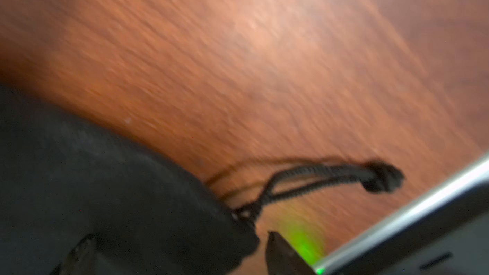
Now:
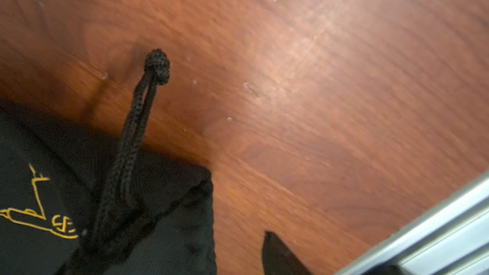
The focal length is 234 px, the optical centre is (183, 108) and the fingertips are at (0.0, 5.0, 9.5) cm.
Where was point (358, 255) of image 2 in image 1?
[456, 169]
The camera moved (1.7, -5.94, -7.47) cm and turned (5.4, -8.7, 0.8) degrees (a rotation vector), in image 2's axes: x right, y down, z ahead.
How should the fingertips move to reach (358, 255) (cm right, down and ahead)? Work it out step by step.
Same point in image 1: (456, 169)
Lens distortion: small
With the camera's turn undone = (456, 169) rotated by (-5.4, 8.7, -0.8) degrees = (573, 206)
Shift in x = 573 - 358 = 215 px
Pixels from centre = 573 - 183 = 390 px
Depth = (focal length * move right - pixels from centre * move ahead) / shift = (234 * 1.7 - 390 * (-7.47)) / 215 = (397.8 - (-2913.3)) / 215 = 3311.1 / 215 = 15.4 cm
Right of the camera ≈ 11.6 cm
Down from the camera ≈ 9.1 cm
Offset = (right, down, depth) - fingertips = (11.6, 9.1, 15.4) - (0.0, 5.0, 9.5) = (11.6, 4.1, 5.9) cm
Between the fingers? no
